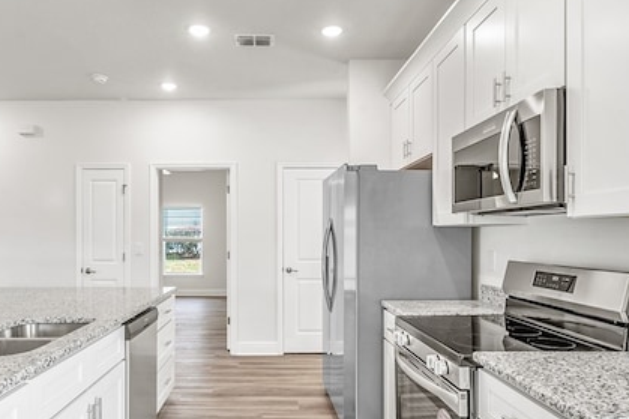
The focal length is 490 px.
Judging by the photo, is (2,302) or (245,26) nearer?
(2,302)

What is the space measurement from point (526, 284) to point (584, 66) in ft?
3.54

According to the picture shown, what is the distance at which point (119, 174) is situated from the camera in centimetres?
530

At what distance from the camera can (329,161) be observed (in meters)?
5.49

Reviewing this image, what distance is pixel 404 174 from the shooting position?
3175 millimetres

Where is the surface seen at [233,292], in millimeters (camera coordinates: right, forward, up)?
(-894, 5307, -907)

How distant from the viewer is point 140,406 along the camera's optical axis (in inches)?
101

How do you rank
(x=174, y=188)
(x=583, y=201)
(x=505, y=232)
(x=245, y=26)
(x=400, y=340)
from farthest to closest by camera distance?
(x=174, y=188)
(x=245, y=26)
(x=505, y=232)
(x=400, y=340)
(x=583, y=201)

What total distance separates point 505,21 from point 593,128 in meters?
0.80

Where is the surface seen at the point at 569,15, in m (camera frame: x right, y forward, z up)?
(0.80, 1.72, 0.61)

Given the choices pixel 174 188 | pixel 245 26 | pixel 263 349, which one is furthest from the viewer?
pixel 174 188

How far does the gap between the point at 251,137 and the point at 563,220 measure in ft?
12.2

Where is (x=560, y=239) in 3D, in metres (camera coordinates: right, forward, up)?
(1.09, 2.32, -0.14)

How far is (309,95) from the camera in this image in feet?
17.6

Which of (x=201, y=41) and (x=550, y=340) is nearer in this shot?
(x=550, y=340)

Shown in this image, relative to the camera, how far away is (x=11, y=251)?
5168 mm

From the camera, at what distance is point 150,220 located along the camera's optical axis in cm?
529

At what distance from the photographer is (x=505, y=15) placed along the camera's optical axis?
219 centimetres

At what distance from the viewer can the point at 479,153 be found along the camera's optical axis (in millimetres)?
2292

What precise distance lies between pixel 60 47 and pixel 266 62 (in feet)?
5.43

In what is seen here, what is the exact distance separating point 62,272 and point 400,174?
13.1 feet

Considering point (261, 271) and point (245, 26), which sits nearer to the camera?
point (245, 26)

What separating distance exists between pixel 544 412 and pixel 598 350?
67 centimetres
